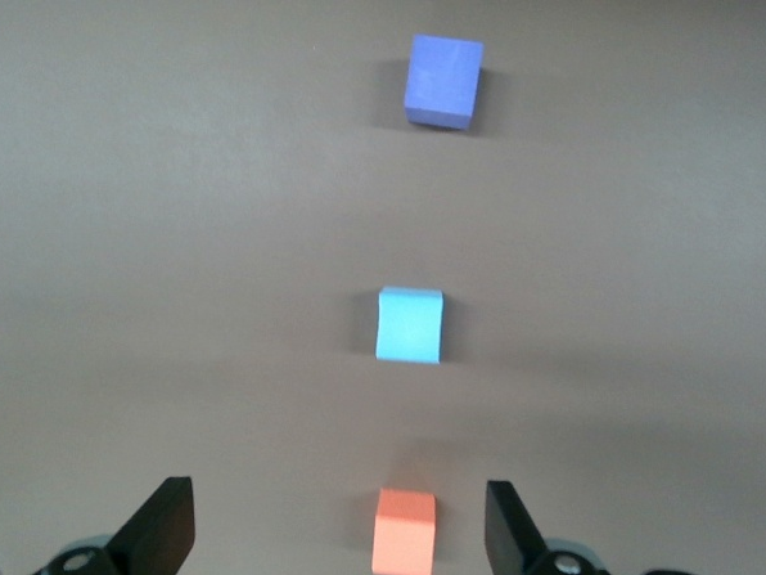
How distant is the purple cube located at (445, 81) from the gripper fingertips (centimetres)?
=> 37.8 centimeters
Please tell me how far I should go up or down in the gripper's own frame to center on the blue cube located at (410, 324). Answer in centimetres.
=> up by 1.2 centimeters
If the end effector should aim straight at the orange cube located at (405, 534), what in-plane move is needed (centimetres)?
=> right by 4.2 centimeters, then down by 20.6 centimeters
